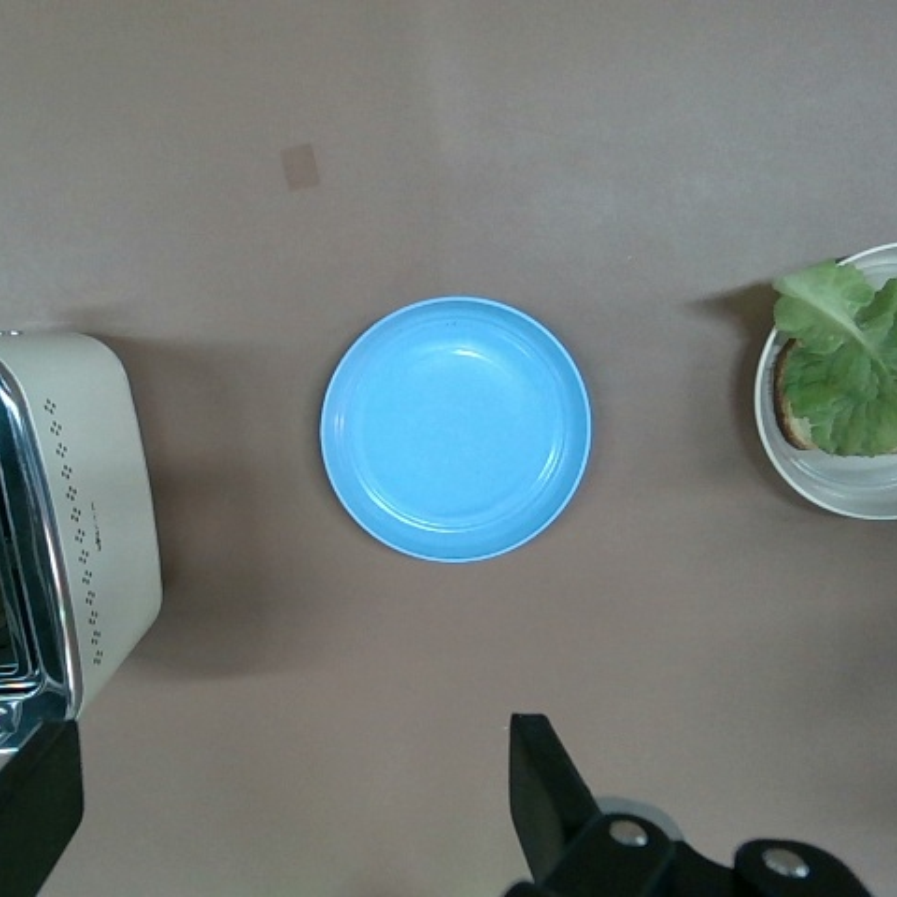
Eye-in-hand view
Would taping a card over the left half of the image leave the toaster mostly uncovered?
A) yes B) no

B

If this image were split down the middle into two tiles, which tile would hold the toaster, right or left?
A) right B) left

B

